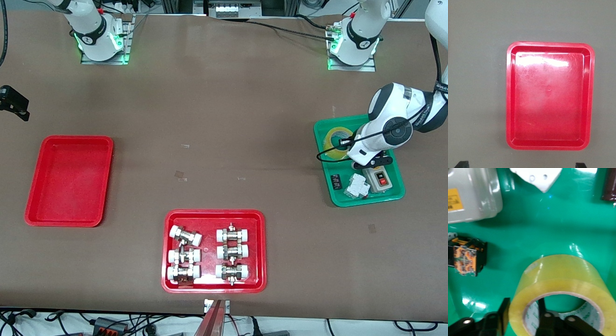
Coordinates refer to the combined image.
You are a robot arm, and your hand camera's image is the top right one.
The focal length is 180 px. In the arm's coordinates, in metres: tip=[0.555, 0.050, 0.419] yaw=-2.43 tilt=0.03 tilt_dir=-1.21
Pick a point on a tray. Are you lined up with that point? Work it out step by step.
Tray: pixel (549, 95)
Where the gripper would land: (529, 108)
Offset right in the image ≈ 0.062 m
Offset up in the image ≈ 0.039 m
Image right, in the arm's axes = (cos(yaw), sin(yaw)) = (cos(-2.43), sin(-2.43)) = (-0.757, -0.653)
Image up, in the arm's axes = (-sin(yaw), cos(yaw)) = (0.653, -0.757)
Move = offset right · image right + offset up · image up = 0.062 · (-0.757, -0.653) + 0.039 · (0.653, -0.757) = (-0.021, -0.070) m
Target = tip + move = (0.555, 0.050) + (-0.021, -0.070) = (0.534, -0.020) m
Distance to move = √((-0.021)² + (-0.070)²) = 0.073 m
Lined up (within 0.02 m)? 0.073 ≥ 0.02, so no
